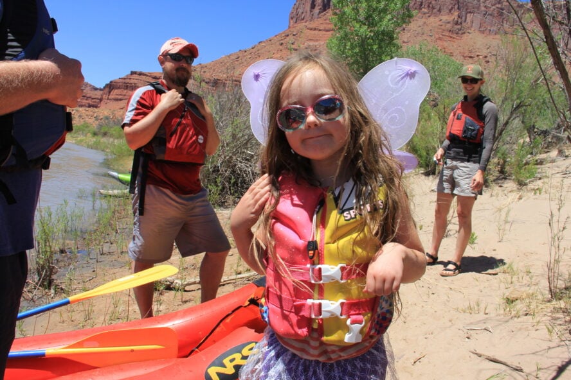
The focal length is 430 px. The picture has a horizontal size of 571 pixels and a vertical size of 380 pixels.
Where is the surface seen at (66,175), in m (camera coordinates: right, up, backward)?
(-6.40, 0.42, -12.50)

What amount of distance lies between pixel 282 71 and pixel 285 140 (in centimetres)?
23

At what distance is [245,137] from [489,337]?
5.14 meters

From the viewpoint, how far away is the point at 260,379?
4.33 feet

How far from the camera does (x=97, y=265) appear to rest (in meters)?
4.93

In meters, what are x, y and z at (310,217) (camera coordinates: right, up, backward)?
(0.08, -0.08, -1.29)

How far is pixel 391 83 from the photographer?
150 centimetres

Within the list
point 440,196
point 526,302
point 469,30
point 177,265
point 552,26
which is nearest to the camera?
point 552,26

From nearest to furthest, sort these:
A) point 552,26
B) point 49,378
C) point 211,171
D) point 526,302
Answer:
point 49,378 < point 552,26 < point 526,302 < point 211,171

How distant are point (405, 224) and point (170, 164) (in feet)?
5.92

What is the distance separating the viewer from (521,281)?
3.49 meters

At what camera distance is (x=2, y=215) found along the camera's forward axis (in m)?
1.32

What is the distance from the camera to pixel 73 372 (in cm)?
206

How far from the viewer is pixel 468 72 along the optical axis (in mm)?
3756

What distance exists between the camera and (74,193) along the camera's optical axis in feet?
31.6

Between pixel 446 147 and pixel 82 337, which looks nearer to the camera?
pixel 82 337

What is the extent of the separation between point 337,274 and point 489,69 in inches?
356

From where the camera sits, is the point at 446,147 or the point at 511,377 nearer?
the point at 511,377

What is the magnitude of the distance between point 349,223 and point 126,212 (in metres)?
6.72

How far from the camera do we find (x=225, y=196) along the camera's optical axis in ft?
23.4

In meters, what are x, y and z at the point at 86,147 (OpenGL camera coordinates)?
(-13.16, 2.79, -28.28)

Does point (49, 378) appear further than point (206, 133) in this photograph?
No

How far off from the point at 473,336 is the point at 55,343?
2404 millimetres
